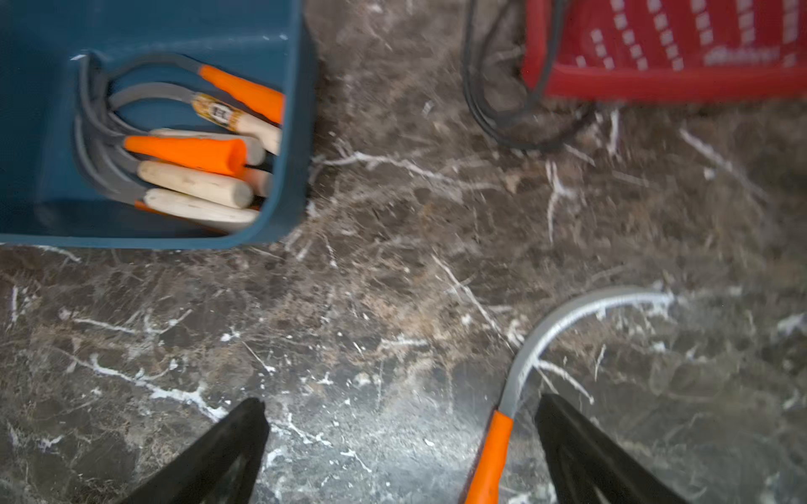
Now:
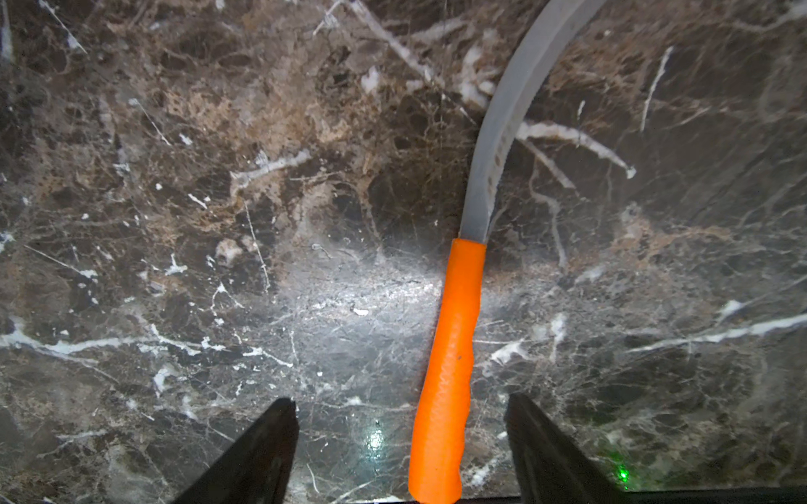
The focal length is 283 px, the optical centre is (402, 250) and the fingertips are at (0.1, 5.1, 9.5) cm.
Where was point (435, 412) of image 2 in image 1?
out of view
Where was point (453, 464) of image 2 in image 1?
out of view
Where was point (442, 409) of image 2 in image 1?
out of view
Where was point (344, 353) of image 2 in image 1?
[409, 471]
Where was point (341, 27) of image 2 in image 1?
[457, 294]
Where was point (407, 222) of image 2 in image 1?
[470, 393]
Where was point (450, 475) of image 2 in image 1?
out of view
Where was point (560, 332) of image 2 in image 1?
[554, 494]
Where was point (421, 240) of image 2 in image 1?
[475, 406]
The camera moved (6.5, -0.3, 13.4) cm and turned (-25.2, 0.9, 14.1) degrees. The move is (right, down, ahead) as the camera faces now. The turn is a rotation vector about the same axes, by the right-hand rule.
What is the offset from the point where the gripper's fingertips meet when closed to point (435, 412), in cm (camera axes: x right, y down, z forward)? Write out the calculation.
In image 1: out of view, so can't triangulate
Estimated depth ≈ 14.8 cm
Right of the camera ≈ 1.8 cm
Down from the camera ≈ 7.9 cm
Offset = (right, down, depth) - fingertips = (1.8, 7.9, 14.8) - (0.1, 5.1, 9.5) = (1.7, 2.8, 5.3) cm
If I closed now, would that point be between the fingertips? no
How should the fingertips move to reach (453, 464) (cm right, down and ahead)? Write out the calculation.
In image 1: out of view, so can't triangulate
Estimated depth ≈ 15.6 cm
Right of the camera ≈ 2.8 cm
Down from the camera ≈ 11.0 cm
Offset = (right, down, depth) - fingertips = (2.8, 11.0, 15.6) - (0.1, 5.1, 9.5) = (2.7, 5.9, 6.1) cm
If I closed now, would that point be between the fingertips? no
